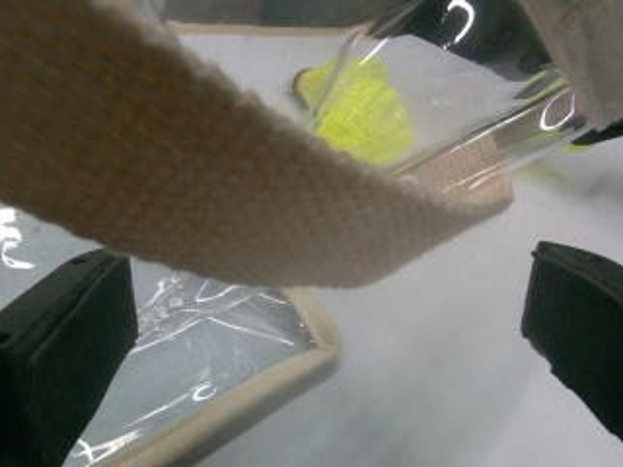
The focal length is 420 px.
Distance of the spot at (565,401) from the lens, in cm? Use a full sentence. Relative to the camera, the spot at (565,401) sits at a depth of 19.5 cm.
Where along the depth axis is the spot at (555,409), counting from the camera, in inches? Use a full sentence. The camera sees the spot at (555,409) at a depth of 7.5 in.
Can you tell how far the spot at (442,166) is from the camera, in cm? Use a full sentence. The spot at (442,166) has a depth from the camera of 13.0 cm.
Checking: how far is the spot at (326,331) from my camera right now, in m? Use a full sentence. The spot at (326,331) lies at roughly 0.174 m from the camera.
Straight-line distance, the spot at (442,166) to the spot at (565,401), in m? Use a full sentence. The segment joining the spot at (442,166) and the spot at (565,401) has a length of 0.138 m.
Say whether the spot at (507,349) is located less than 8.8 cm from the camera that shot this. No
